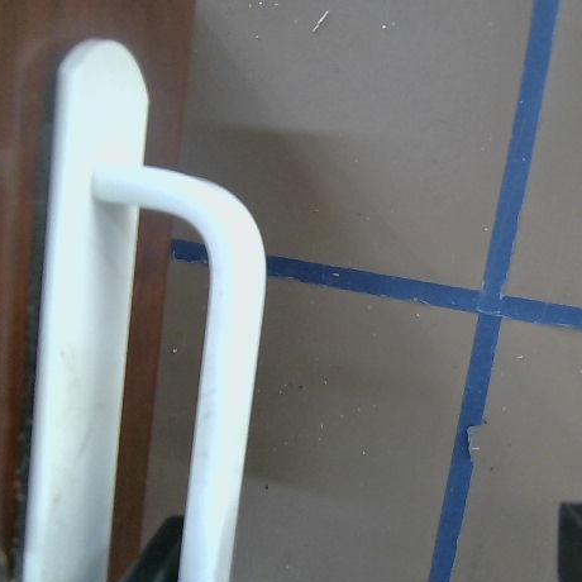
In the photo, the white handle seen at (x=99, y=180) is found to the left of the gripper.
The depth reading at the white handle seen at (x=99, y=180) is 4.6 inches.
